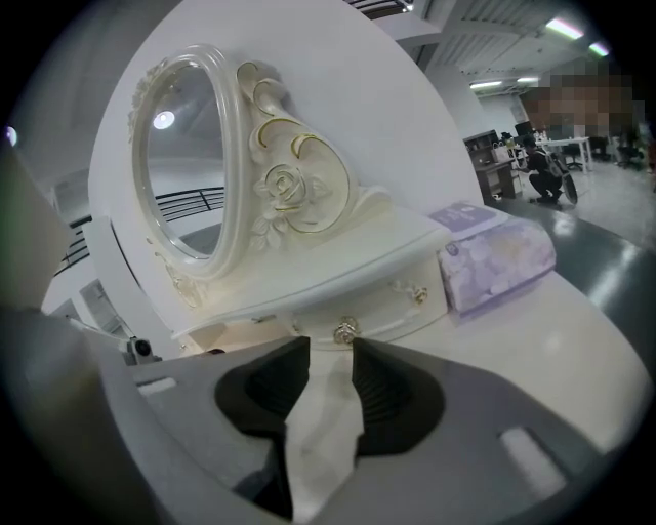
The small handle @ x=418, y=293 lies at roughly 11.3 centimeters from the camera.
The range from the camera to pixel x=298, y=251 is 25.5 centimeters.
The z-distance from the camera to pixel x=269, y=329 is 29.8 centimeters.
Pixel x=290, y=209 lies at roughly 20.8 centimeters from the camera.
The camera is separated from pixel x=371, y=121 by 16.6 centimeters.
